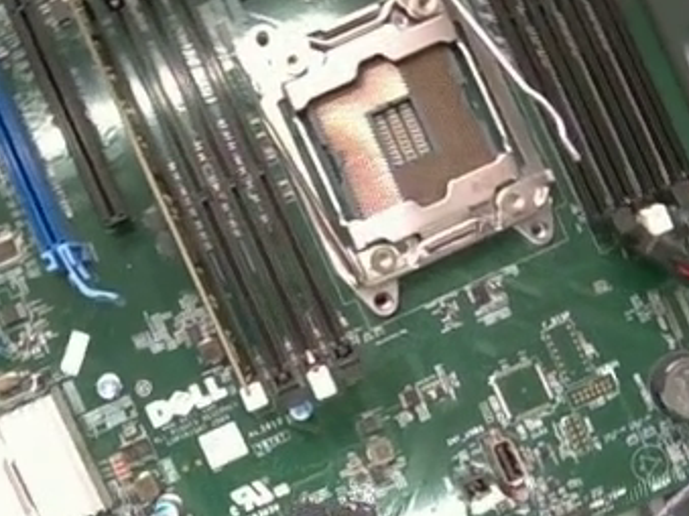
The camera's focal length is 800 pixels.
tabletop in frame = No
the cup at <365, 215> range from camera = Cup not found
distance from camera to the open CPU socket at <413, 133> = 10.4 inches
